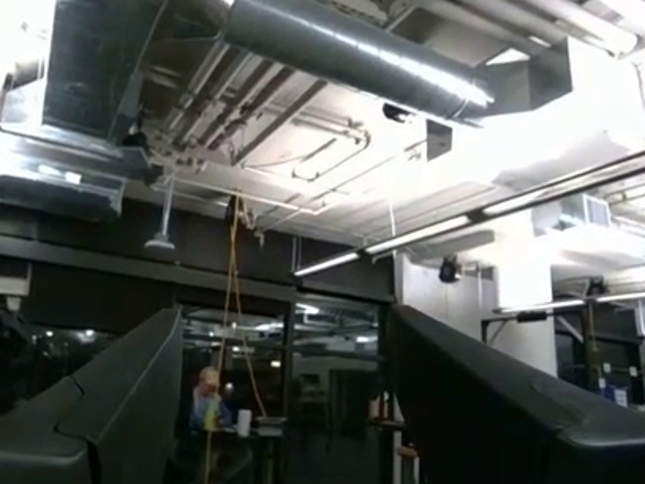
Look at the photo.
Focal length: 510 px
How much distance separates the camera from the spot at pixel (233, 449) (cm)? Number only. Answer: 460.4
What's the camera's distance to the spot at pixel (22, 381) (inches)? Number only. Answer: 23.7
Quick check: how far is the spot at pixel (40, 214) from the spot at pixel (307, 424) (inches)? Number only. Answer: 125.2
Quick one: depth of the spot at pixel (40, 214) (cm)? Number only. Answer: 435.2
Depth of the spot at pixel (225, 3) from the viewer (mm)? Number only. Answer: 2008
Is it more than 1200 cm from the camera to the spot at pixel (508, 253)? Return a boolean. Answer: False
